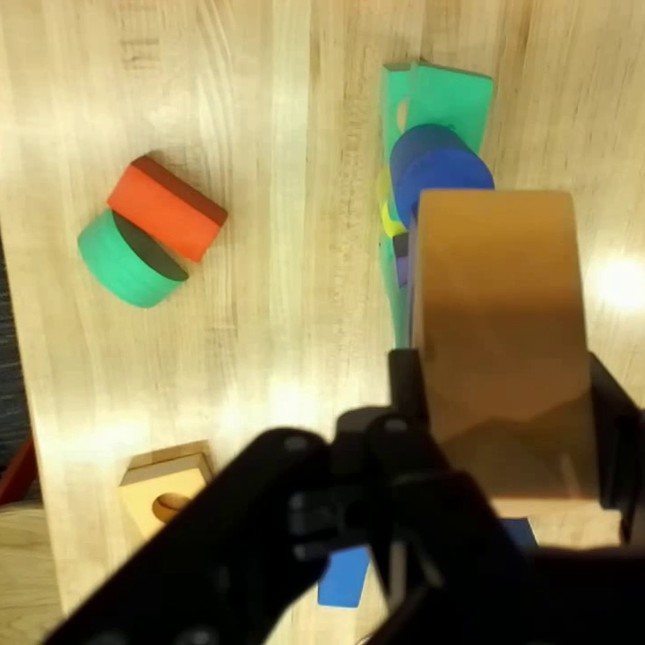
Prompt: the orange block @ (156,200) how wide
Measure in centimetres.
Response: 4.7 centimeters

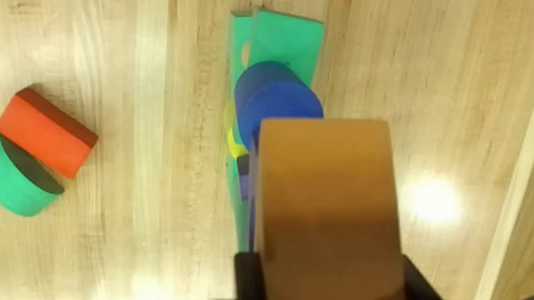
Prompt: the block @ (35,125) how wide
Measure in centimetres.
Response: 4.7 centimeters

